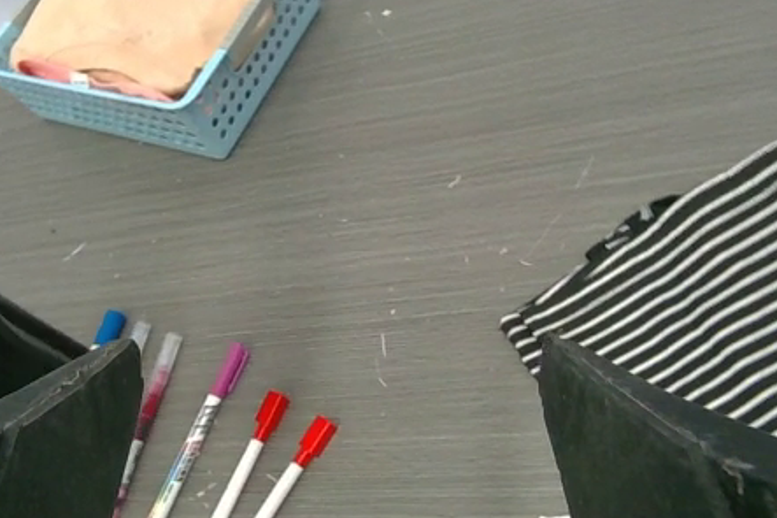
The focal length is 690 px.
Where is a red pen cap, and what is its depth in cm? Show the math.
Pixel: (276, 402)
Opposite edges: (257, 440), (280, 394)
Size in pixels = √((280 − 257)² + (440 − 394)²) = 51 px
Physical size ≈ 3.3 cm
Distance = focal length × physical size ÷ size in pixels = 690 × 3.3 ÷ 51 = 44.6 cm
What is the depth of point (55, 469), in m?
0.11
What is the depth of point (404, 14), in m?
0.62
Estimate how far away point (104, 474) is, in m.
0.13
